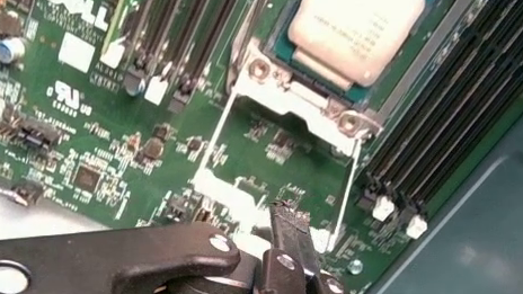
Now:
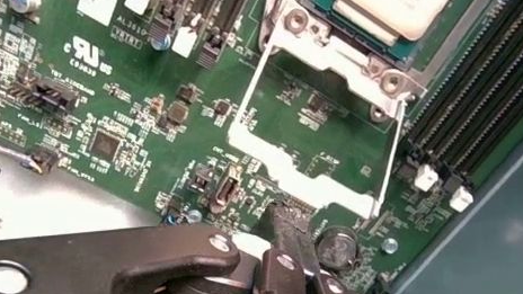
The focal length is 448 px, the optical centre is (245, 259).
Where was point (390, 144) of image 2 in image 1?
[347, 179]
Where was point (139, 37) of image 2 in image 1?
[116, 82]
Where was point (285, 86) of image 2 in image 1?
[252, 125]
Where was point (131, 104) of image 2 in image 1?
[110, 141]
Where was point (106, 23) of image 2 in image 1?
[85, 70]
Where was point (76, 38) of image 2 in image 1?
[58, 83]
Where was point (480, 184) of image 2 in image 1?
[434, 212]
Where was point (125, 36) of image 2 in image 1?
[103, 81]
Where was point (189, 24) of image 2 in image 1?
[161, 73]
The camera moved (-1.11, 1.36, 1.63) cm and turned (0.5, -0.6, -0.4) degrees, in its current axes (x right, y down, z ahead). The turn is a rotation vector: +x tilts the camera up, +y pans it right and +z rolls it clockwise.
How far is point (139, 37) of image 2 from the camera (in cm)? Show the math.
Match in image 1: (116, 82)
Lens distortion: small
Corrected for the turn = (116, 82) rotated by (-0.5, 0.6, 0.4) degrees = (123, 86)
Shift in y = 86 - 37 = 49 px
Pixels from centre = 86 - 259 = -173 px
Depth = (focal length × move down - pixels from centre × move ahead) / shift = (448 × 1.36 - (-173) × 1.63) / 49 = (609.28 - (-281.99)) / 49 = 891.27 / 49 = 18.2 cm
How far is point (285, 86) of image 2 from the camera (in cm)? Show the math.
Match in image 1: (252, 125)
Lens distortion: small
Corrected for the turn = (252, 125) rotated by (-0.5, 0.6, 0.4) degrees = (258, 129)
Shift in y = 129 - 86 = 43 px
Pixels from centre = 129 - 259 = -130 px
Depth = (focal length × move down - pixels from centre × move ahead) / shift = (448 × 1.36 - (-130) × 1.63) / 43 = (609.28 - (-211.9)) / 43 = 821.18 / 43 = 19.1 cm
